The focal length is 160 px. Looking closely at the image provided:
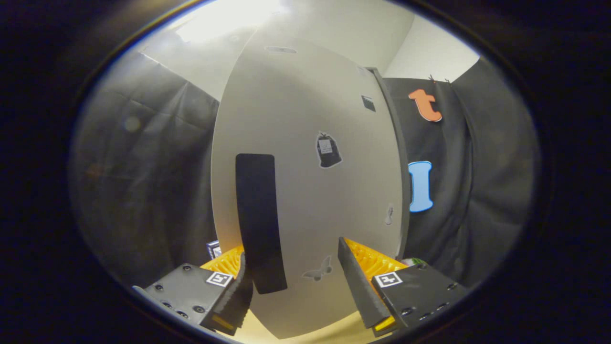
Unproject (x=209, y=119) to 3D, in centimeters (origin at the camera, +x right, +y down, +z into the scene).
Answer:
(-62.3, -41.6, 76.2)

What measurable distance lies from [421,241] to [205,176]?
1.378 meters

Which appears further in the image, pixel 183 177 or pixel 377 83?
pixel 183 177

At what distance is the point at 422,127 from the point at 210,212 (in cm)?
136.6

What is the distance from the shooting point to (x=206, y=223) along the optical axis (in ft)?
2.458

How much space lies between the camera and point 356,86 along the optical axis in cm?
25.7

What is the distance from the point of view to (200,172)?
748 mm

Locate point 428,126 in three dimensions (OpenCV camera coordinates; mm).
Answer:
(673, -334, 652)

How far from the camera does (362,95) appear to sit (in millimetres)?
263

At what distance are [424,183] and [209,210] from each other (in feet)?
4.085

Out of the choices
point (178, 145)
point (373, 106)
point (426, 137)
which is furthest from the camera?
point (426, 137)

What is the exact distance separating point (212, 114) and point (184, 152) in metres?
0.358

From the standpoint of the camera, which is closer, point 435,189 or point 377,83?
point 377,83

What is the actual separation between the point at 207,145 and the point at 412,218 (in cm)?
130.1

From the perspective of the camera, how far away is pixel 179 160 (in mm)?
587

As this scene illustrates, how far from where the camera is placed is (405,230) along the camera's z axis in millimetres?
296

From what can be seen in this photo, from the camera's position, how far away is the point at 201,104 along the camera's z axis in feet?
2.100

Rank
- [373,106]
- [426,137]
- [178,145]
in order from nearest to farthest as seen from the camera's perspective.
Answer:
[373,106] < [178,145] < [426,137]

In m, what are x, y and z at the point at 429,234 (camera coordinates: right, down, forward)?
(0.712, 0.383, 0.669)

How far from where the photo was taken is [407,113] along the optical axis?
70.5 cm

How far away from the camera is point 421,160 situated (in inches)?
27.21

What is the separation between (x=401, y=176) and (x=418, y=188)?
56.1cm

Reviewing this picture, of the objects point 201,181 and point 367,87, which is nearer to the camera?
point 367,87
